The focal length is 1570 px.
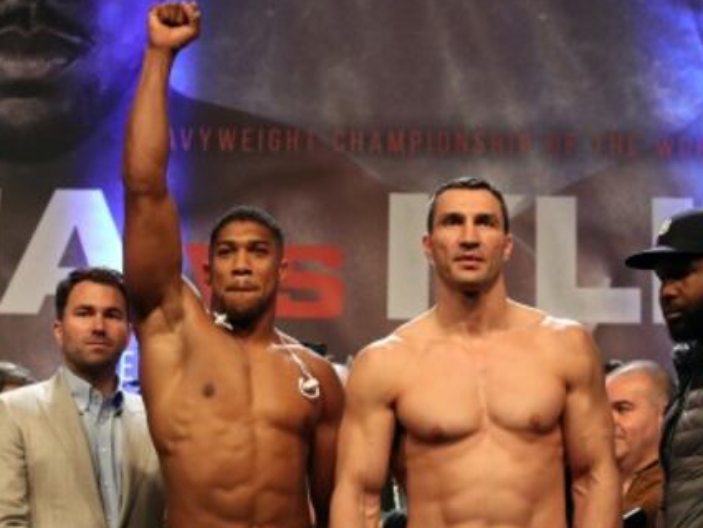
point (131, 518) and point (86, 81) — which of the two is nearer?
point (131, 518)

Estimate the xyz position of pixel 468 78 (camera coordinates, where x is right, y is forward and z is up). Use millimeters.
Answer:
(506, 6734, 798)

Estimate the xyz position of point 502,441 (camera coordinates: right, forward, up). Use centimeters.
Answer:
(33, 346, -39)

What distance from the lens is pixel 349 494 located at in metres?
3.47

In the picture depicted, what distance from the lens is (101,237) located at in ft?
21.8

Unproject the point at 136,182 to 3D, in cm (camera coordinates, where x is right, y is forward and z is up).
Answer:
(-47, 347, 18)

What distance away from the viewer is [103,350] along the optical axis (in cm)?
401

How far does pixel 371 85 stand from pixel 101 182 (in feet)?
4.02

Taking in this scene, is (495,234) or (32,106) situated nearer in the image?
(495,234)

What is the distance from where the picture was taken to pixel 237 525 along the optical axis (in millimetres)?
3557

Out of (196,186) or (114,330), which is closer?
(114,330)

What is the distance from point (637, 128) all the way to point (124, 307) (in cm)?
324

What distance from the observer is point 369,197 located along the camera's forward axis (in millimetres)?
6659

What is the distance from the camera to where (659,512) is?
12.6 ft

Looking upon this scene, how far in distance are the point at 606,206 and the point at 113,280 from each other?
3.09 m

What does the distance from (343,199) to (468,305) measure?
3.04 metres

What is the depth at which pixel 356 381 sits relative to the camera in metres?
3.55

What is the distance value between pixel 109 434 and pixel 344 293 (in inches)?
105

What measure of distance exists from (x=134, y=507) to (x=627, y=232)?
327 centimetres

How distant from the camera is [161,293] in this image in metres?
3.64

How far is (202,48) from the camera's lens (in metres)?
6.77
